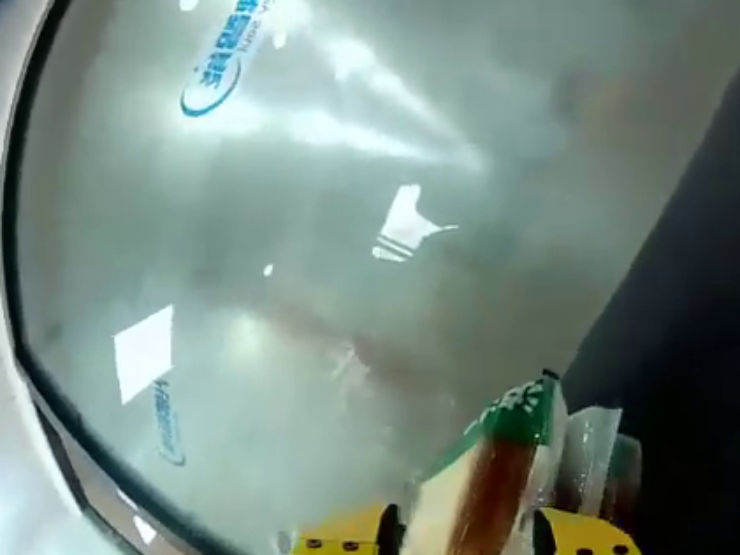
> Say whether the tan-brown bread packet at (x=486, y=492) is located less than 0.05 meters from the camera that shot this.
no
> Give me the depth of point (x=644, y=418).
Its depth is about 0.166 meters.
> How far from the camera would you say point (x=197, y=432) is?
0.574 meters or so.
> How much is the distance from the blue logo at (x=236, y=57) to point (x=644, y=418)?
Approximately 0.545 meters.
> What's the camera depth reading for point (x=299, y=157)?
0.387 meters.
> Can you tell if the blue logo at (x=236, y=57) is closer to the camera than point (x=633, y=501)?
no
